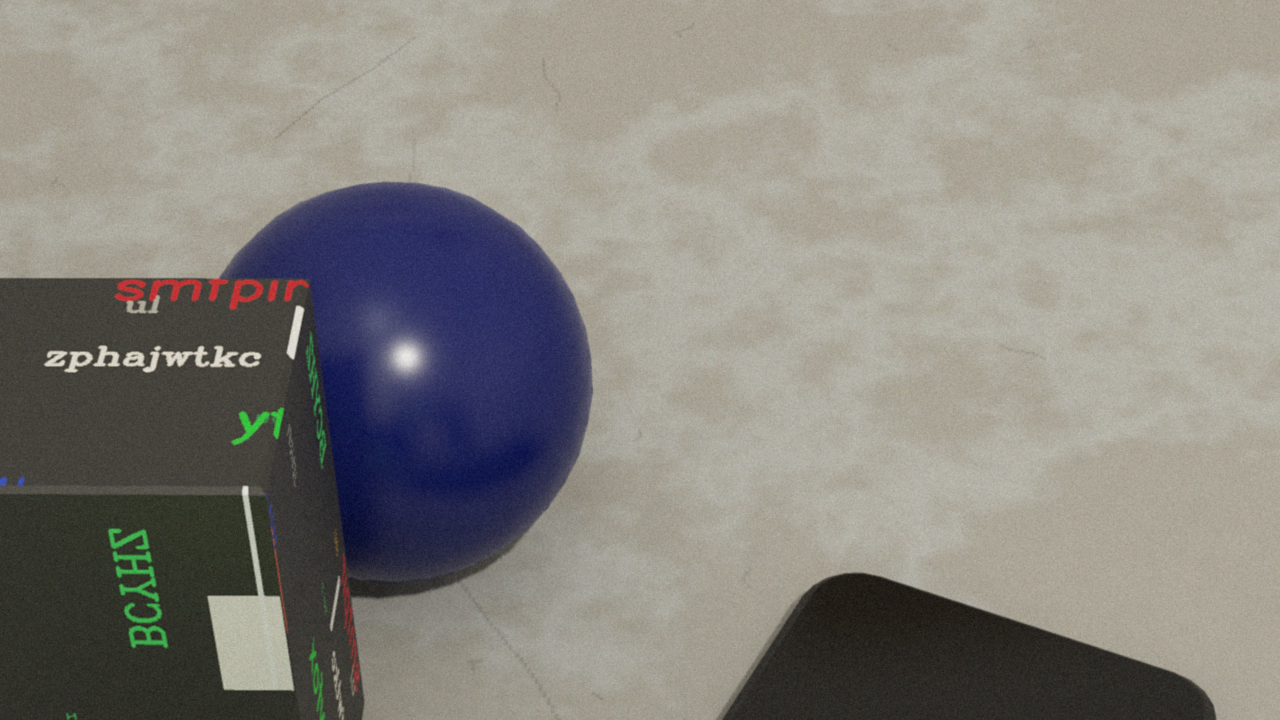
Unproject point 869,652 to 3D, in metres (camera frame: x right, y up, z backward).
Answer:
(0.037, -0.047, -0.462)

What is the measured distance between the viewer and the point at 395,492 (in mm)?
449

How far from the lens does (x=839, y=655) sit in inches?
18.17

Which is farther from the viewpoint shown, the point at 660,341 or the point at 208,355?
the point at 660,341

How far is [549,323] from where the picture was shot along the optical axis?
46.0 centimetres

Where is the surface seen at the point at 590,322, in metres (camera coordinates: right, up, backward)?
(-0.009, 0.007, -0.541)

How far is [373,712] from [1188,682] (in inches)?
5.16

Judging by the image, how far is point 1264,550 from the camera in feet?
1.605

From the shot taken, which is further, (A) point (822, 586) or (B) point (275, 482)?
(A) point (822, 586)

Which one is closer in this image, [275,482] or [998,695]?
[275,482]

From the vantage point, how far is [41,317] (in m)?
0.404

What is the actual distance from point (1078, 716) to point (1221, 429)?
8.4cm

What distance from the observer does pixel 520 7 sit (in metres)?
0.625

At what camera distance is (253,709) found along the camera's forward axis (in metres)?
0.402

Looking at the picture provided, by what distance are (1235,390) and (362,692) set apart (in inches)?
6.71

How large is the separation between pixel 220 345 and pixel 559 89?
214mm

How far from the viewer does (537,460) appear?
460mm
